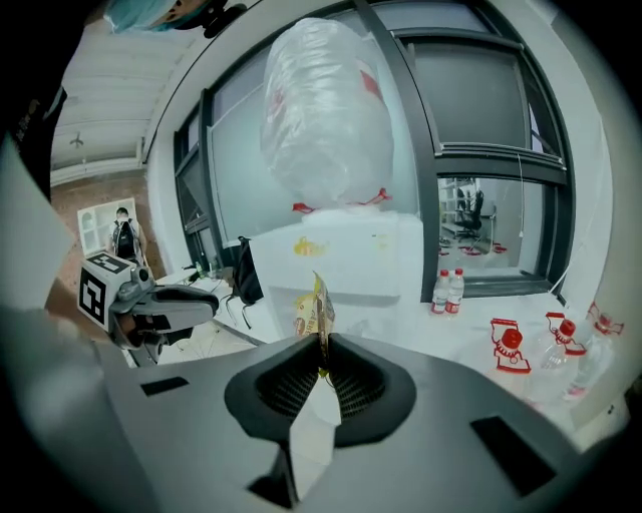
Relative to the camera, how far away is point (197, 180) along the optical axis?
139.5 cm

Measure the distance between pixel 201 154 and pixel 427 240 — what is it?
209.8 centimetres

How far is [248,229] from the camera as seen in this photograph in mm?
1246

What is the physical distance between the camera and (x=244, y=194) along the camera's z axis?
1.145m

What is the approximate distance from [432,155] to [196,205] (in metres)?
2.351

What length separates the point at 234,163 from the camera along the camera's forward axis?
1.104 meters

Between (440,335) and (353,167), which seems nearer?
(353,167)

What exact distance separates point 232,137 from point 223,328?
74.48 inches

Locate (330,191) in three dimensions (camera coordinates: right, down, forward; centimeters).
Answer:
(1.2, -11.1, 24.2)

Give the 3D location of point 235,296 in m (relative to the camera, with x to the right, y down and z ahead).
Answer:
(-0.727, 0.314, 1.125)

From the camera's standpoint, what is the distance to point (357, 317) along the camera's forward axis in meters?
0.278

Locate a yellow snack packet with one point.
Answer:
(315, 300)

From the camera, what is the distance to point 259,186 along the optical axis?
3.467ft

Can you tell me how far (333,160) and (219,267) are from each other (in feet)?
6.616

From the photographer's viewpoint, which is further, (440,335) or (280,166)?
(440,335)

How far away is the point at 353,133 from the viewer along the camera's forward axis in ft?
0.572

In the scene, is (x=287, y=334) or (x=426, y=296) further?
(x=426, y=296)

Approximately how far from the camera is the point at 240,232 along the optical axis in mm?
1308
